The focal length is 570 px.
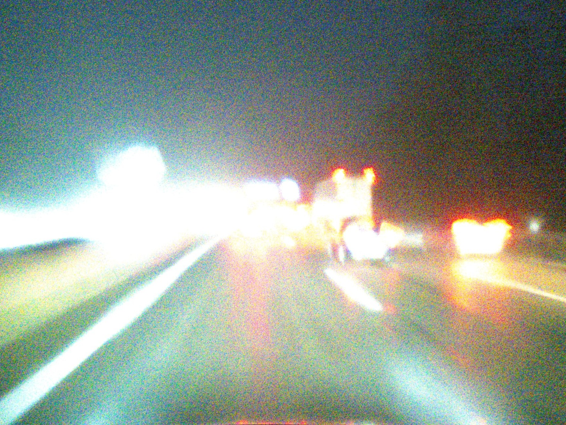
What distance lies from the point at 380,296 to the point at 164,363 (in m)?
5.26

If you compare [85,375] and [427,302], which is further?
[427,302]

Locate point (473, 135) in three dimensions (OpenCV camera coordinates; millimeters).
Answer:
(17246, -6633, 52265)

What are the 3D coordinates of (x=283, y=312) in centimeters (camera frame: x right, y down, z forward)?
(0, 151, 903)

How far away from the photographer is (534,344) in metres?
6.96

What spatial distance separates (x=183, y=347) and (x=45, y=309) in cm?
249

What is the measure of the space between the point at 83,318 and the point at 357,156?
113 feet

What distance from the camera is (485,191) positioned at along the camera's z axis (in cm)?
5152

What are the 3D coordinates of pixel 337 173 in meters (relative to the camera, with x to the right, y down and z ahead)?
(3.92, -2.66, 41.28)

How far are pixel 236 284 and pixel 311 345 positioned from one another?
5.64 meters

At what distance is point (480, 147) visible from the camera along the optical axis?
164 ft

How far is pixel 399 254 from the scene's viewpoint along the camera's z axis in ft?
52.2

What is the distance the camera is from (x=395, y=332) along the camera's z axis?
25.1 ft

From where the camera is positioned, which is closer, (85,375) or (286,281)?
(85,375)

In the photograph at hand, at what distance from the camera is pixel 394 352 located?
6487 millimetres

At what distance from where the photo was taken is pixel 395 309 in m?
9.47

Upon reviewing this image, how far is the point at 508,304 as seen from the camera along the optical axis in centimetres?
1007

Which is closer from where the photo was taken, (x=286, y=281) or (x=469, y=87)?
(x=286, y=281)

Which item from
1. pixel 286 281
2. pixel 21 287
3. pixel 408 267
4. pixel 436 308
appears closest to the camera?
pixel 21 287

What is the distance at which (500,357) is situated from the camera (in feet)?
20.7

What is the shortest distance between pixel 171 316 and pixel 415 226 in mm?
9318

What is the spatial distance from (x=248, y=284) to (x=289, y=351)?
5554 mm

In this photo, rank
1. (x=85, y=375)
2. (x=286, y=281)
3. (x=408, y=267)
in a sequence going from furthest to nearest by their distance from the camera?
1. (x=408, y=267)
2. (x=286, y=281)
3. (x=85, y=375)
